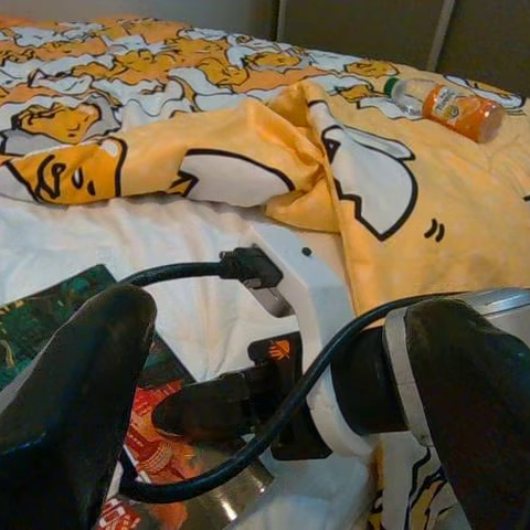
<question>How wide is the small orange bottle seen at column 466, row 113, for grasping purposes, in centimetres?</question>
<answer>5.0 centimetres</answer>
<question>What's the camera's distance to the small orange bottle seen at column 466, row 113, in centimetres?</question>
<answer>60.0 centimetres</answer>
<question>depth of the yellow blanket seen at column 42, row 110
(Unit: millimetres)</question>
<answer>604 millimetres</answer>
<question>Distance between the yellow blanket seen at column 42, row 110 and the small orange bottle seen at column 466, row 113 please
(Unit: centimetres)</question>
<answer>56.7 centimetres</answer>
